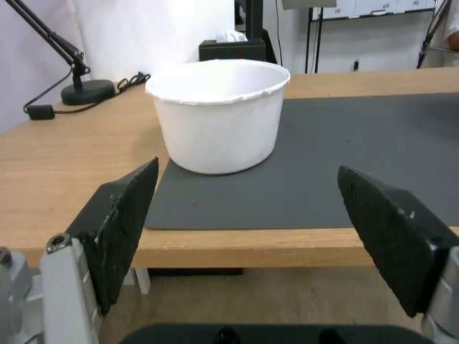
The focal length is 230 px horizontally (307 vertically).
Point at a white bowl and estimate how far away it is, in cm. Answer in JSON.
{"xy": [219, 106], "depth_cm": 29.3}
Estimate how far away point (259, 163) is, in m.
0.378
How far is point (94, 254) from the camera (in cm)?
7.5
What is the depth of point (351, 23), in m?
2.774
